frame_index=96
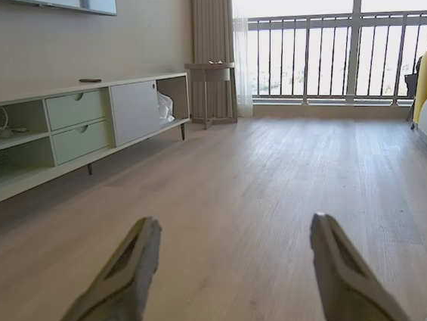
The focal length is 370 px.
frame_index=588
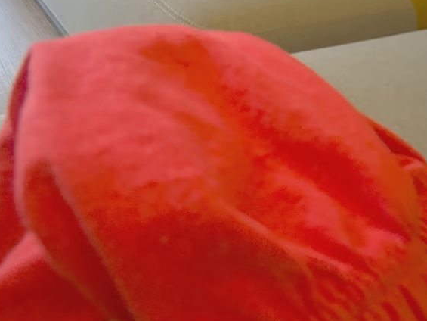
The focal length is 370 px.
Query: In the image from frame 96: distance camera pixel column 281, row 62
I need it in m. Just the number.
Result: 3.49
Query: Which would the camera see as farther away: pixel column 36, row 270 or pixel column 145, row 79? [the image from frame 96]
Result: pixel column 145, row 79
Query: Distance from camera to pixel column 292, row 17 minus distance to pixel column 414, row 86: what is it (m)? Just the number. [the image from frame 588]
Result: 0.17
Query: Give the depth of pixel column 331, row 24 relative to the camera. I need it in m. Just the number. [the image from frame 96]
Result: 3.26
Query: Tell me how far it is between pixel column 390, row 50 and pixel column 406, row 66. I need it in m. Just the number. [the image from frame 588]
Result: 0.04
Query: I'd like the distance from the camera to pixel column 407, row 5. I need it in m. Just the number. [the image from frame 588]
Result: 0.66
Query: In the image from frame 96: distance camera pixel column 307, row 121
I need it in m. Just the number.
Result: 3.14
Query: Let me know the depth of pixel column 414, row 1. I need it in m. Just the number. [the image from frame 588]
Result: 0.69
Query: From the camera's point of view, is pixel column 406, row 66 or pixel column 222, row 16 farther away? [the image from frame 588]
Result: pixel column 222, row 16
